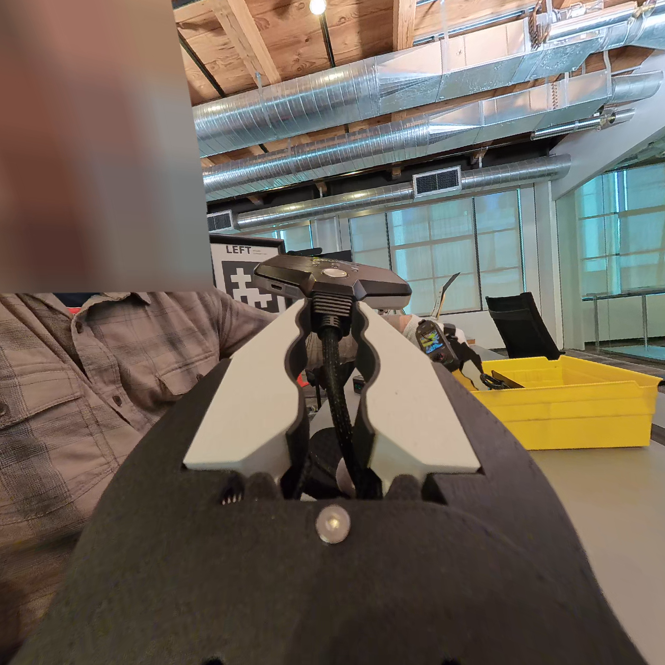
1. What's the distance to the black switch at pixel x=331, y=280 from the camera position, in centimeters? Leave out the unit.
15.4
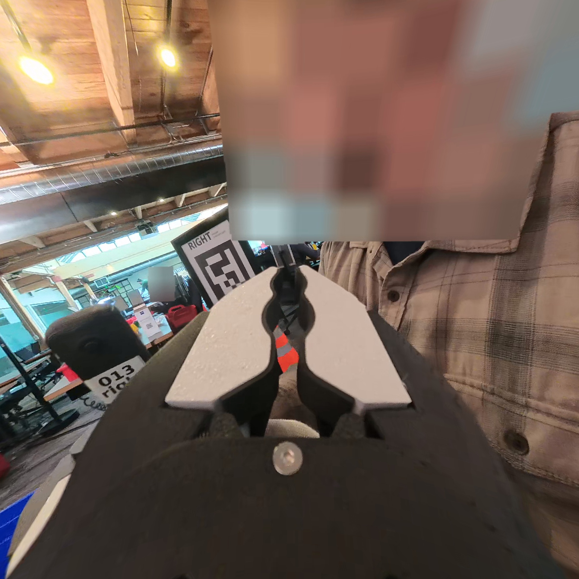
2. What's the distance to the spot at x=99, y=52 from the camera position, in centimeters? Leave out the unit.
242.3
